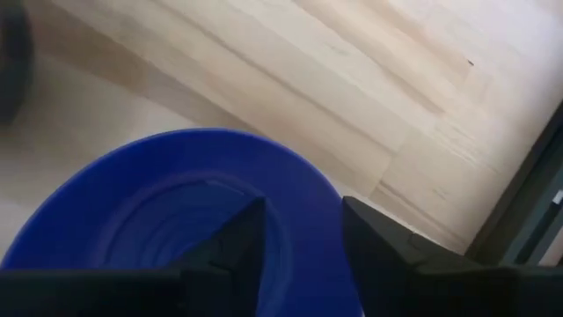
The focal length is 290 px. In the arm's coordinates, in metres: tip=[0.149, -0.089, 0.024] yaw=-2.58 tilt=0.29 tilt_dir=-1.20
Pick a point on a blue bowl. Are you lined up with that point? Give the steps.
Blue bowl: at (126, 201)
Spot straight below the gripper: (294, 190)
Offset right in the picture ~ -0.068 m
Offset up in the picture ~ 0.003 m
Picture right, in the arm's axes = (cos(yaw), sin(yaw)) = (cos(-2.58), sin(-2.58)) = (-0.846, -0.533)
Picture up, in the arm's axes = (-sin(yaw), cos(yaw)) = (0.533, -0.846)
Move = offset right * picture right + offset up * picture up = -0.068 * (-0.846, -0.533) + 0.003 * (0.533, -0.846) = (0.059, 0.034) m
New position = tip + move = (0.149, -0.089) + (0.059, 0.034) = (0.208, -0.055) m
Length of the move = sqrt(0.059**2 + 0.034**2) = 0.068 m
Lined up (within 0.02 m)? 0.068 >= 0.02, so no
